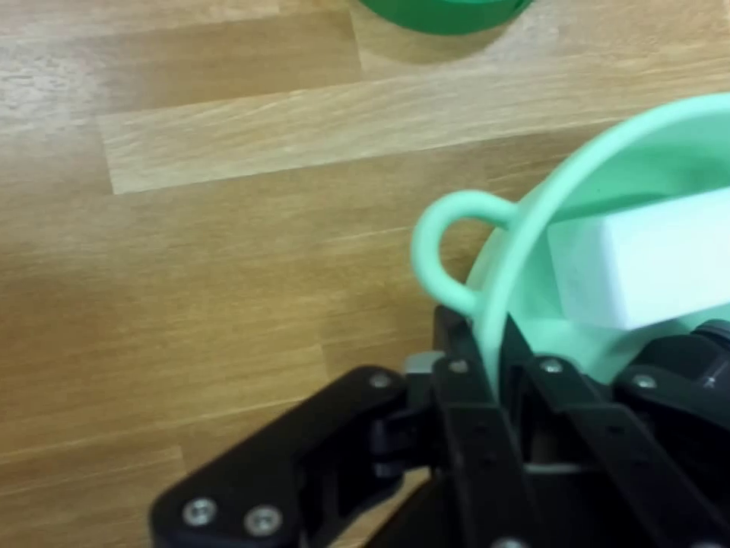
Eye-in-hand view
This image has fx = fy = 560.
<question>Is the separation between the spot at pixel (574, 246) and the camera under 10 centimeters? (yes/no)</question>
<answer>No.</answer>
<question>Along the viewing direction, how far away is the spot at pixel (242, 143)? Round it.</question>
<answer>Approximately 20 centimeters.</answer>
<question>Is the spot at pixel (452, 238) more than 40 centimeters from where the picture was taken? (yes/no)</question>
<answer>No.</answer>
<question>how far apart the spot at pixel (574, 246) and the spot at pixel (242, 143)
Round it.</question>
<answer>They're about 12 centimeters apart.</answer>
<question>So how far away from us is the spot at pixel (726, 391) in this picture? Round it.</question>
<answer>About 17 centimeters from the camera.</answer>
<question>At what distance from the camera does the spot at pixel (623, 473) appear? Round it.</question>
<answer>Approximately 9 centimeters.</answer>
